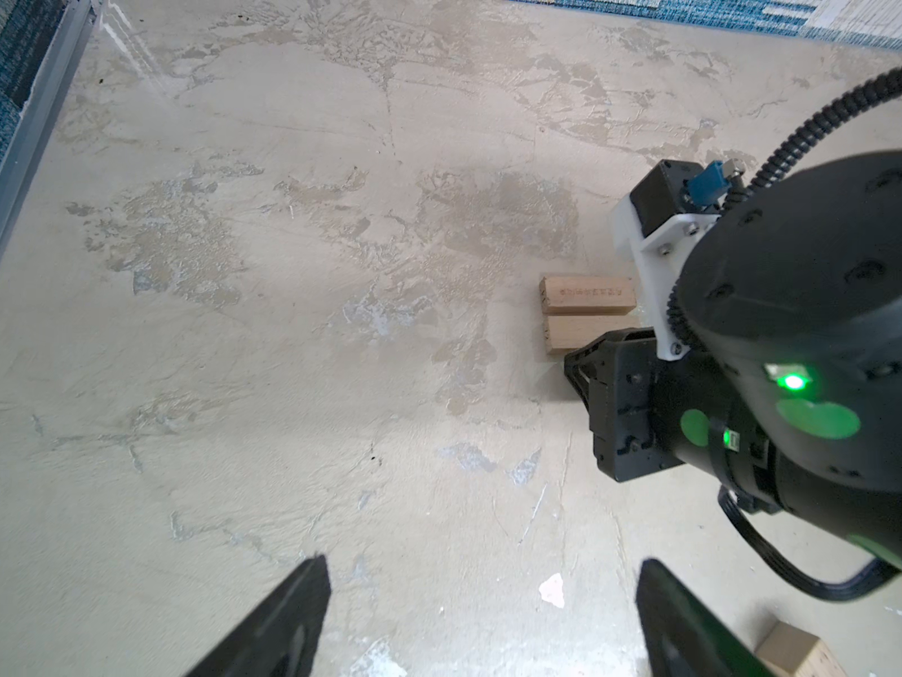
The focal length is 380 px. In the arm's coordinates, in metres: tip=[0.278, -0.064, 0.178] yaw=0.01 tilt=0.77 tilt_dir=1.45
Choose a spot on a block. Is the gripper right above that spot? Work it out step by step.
Block: pixel (570, 294)
Going straight down, the gripper lands at: (446, 486)
Offset right in the image ≈ 0.093 m
Offset up in the image ≈ 0.132 m
Image right, in the arm's axes = (cos(yaw), sin(yaw)) = (cos(0.01), sin(0.01)) = (1.000, 0.010)
Image up, in the arm's axes = (-sin(yaw), cos(yaw)) = (-0.010, 1.000)
Move = offset right * image right + offset up * image up = 0.093 * (1.000, 0.010) + 0.132 * (-0.010, 1.000) = (0.092, 0.133) m
Target = tip + move = (0.278, -0.064) + (0.092, 0.133) = (0.370, 0.069) m
Distance to move = sqrt(0.092^2 + 0.133^2) = 0.162 m
Lined up (within 0.02 m)? 0.162 >= 0.02, so no
